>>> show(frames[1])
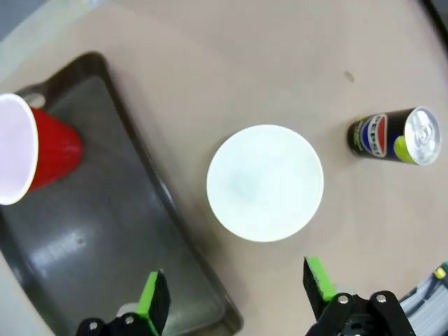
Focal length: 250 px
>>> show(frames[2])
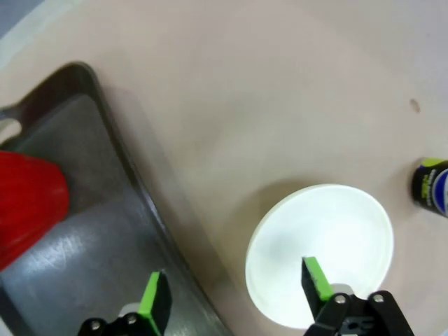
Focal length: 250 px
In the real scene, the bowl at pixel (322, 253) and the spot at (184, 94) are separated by 0.162 m, point to point.
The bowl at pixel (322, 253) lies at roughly 0.180 m from the camera.
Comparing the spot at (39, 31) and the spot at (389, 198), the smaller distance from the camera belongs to the spot at (39, 31).
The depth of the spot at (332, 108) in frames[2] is 0.200 m.
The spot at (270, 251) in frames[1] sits 0.299 m from the camera.
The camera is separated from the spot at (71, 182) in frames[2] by 0.181 m.
